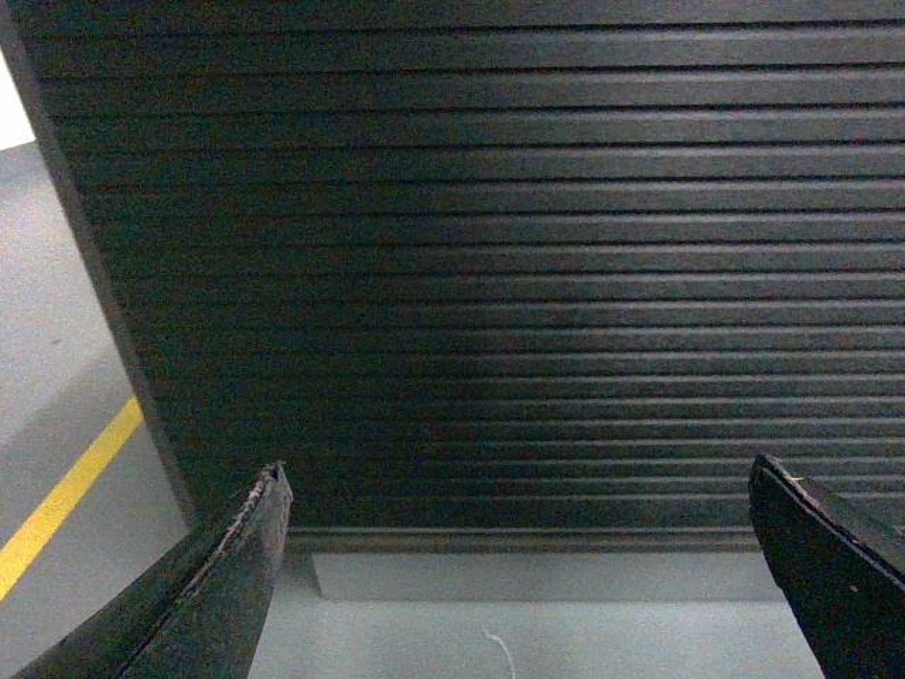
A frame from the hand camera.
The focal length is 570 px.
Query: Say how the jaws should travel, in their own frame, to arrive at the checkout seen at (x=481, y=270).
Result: right: 4 millimetres / down: 91 millimetres / forward: 312 millimetres
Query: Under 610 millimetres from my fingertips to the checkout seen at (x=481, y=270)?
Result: yes
